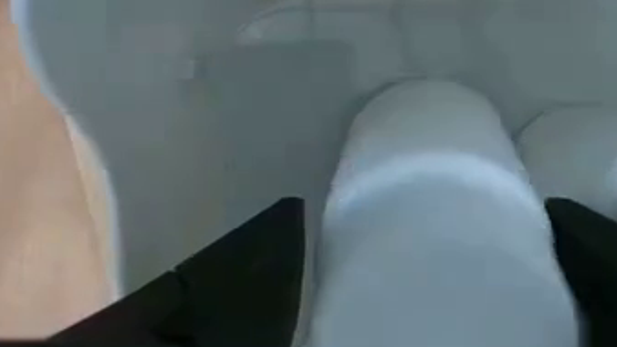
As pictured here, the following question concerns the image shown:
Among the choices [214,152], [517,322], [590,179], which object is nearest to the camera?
[517,322]

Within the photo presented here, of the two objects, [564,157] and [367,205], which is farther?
[564,157]

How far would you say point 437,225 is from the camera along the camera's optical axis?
7.7 cm

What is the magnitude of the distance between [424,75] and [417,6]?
1.7cm

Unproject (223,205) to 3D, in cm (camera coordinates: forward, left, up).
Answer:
(14.8, 2.0, -0.7)

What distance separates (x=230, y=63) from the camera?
0.145 meters

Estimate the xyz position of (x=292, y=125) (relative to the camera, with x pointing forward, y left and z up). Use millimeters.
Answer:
(147, 3, 12)

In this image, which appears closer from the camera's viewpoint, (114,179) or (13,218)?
(114,179)

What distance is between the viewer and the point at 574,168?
0.109 meters

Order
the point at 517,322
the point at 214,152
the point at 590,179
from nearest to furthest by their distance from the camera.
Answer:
the point at 517,322 → the point at 590,179 → the point at 214,152

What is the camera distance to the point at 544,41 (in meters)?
0.143

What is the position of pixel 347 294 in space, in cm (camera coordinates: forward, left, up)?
(7.6, -0.5, -1.5)

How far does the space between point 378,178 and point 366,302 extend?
0.020 m

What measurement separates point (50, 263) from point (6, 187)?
22 mm

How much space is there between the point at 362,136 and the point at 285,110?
0.036 m

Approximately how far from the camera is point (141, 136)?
101mm

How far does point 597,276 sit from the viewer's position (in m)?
0.082

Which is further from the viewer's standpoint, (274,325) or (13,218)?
(13,218)

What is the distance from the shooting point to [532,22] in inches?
5.62

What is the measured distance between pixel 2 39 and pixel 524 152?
12.7 centimetres

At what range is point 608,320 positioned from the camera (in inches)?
3.16

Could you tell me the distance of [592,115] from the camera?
0.411ft

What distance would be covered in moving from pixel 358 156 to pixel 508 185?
27 mm
